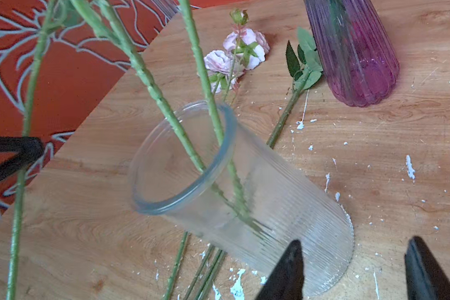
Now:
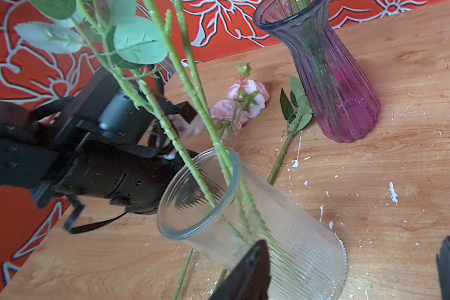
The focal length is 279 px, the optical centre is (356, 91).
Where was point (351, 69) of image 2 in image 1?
[372, 22]
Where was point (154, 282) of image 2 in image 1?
[144, 237]
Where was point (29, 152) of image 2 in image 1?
moved
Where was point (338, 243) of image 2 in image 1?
[344, 217]
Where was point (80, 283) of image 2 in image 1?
[68, 229]
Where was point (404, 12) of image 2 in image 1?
out of view
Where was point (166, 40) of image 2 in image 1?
moved
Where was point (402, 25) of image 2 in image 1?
out of view
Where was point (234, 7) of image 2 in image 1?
out of view
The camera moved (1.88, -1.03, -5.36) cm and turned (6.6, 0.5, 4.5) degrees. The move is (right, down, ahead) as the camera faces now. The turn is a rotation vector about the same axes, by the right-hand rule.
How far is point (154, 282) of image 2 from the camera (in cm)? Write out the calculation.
Match in image 1: (144, 237)
Lens distortion: small, but non-square pixels can throw off triangulation
Depth ≈ 40.5 cm
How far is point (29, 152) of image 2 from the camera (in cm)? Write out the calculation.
Match in image 1: it moved, so can't triangulate
Depth ≈ 25.0 cm
